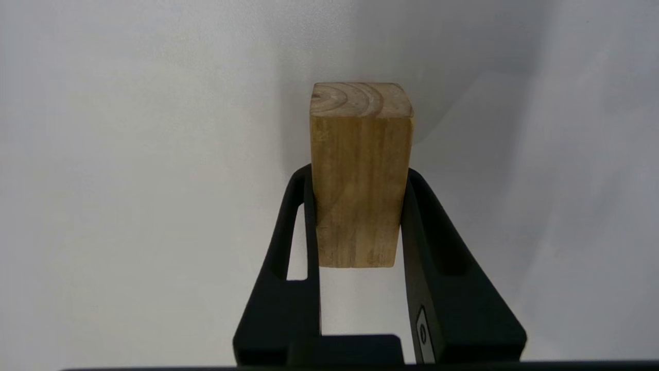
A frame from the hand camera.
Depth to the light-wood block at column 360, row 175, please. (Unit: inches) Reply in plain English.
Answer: Relative to the camera, the light-wood block at column 360, row 175 sits at a depth of 4.1 inches.
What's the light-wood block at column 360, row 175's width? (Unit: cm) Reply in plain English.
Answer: The real width of the light-wood block at column 360, row 175 is roughly 2.9 centimetres.
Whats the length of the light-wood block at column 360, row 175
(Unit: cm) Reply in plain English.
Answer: The true length of the light-wood block at column 360, row 175, not its pixel size, is 6.7 centimetres.
